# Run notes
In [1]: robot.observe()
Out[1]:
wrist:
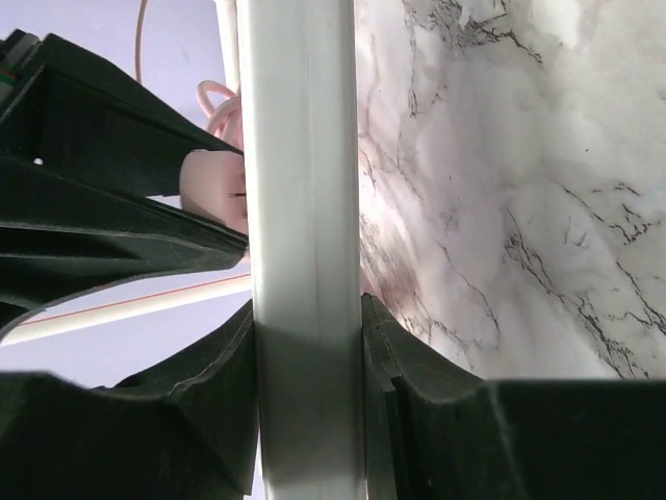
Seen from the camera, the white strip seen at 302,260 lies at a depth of 10.4 centimetres.
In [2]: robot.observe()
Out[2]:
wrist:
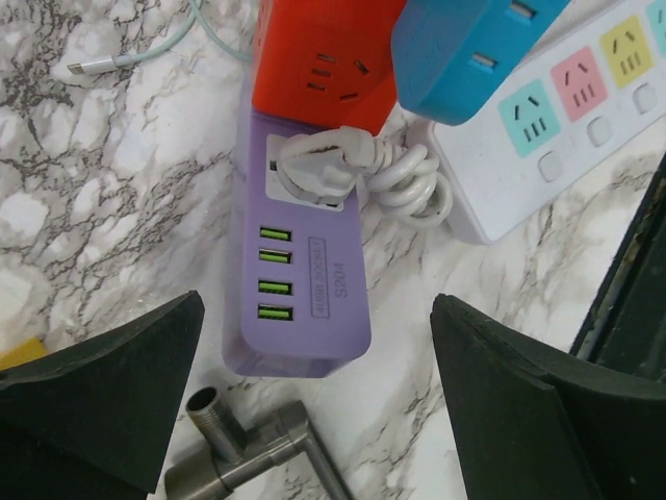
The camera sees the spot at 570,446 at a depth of 6.5 centimetres.
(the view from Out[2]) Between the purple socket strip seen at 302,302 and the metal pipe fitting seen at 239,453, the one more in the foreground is the purple socket strip.
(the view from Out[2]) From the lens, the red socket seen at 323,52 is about 14.2 centimetres away.
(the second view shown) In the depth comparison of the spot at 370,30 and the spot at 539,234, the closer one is the spot at 370,30.
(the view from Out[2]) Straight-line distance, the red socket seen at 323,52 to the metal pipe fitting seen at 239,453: 20.5 centimetres.
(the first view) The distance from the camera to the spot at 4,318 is 16.1 centimetres.
